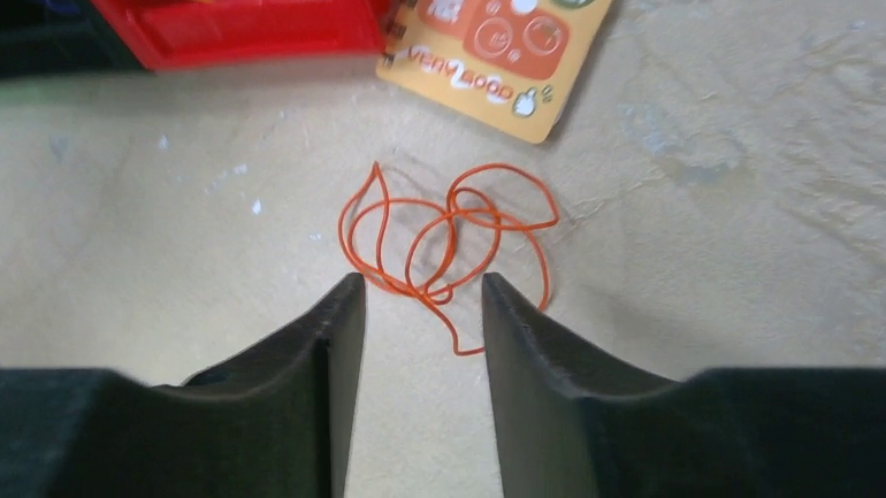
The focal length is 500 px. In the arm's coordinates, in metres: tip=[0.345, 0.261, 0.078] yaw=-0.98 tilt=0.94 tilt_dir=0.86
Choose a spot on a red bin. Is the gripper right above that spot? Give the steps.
Red bin: at (253, 32)
Going straight down, the gripper lands at: (480, 264)
Gap right in the picture ≈ -0.084 m
Gap up in the picture ≈ 0.096 m
Picture right, in the arm's axes = (cos(yaw), sin(yaw)) = (cos(-0.98), sin(-0.98)) = (0.557, -0.830)
Picture up, in the arm's axes = (-sin(yaw), cos(yaw)) = (0.830, 0.557)
Move = gap right × picture right + gap up × picture up = -0.084 × (0.557, -0.830) + 0.096 × (0.830, 0.557) = (0.033, 0.123) m
New position = tip + move = (0.345, 0.261) + (0.033, 0.123) = (0.378, 0.384) m
Length of the move = √(0.033² + 0.123²) = 0.127 m
Lined up (within 0.02 m)? 0.127 ≥ 0.02, so no
